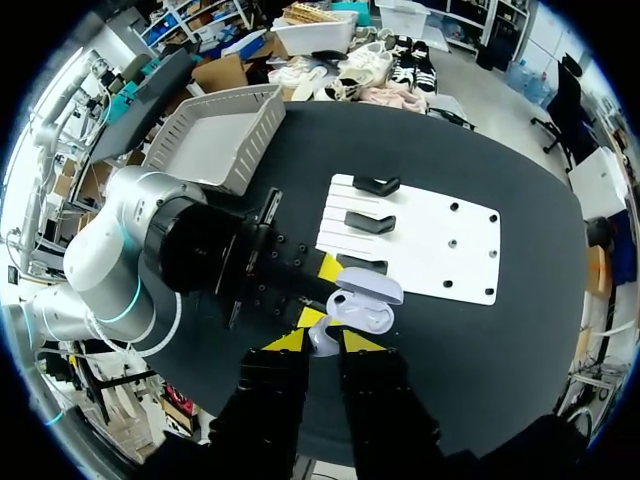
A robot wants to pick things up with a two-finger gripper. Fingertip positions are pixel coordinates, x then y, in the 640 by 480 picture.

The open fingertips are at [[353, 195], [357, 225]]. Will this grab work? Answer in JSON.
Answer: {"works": false, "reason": "finger_hits_object"}

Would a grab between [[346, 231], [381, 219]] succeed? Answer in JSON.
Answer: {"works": false, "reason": "finger_hits_object"}

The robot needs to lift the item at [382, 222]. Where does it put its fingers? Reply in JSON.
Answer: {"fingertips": [[366, 240], [370, 213]]}

